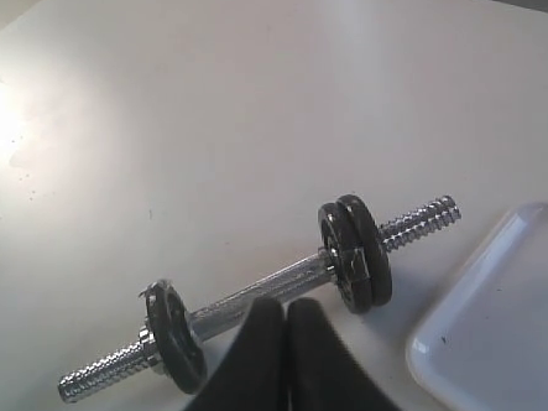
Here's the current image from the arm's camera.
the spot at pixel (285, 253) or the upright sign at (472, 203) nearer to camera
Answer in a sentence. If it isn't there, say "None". None
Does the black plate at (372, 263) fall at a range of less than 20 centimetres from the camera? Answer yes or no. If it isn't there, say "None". no
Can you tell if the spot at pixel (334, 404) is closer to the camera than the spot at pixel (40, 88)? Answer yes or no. yes
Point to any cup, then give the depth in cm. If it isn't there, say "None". None
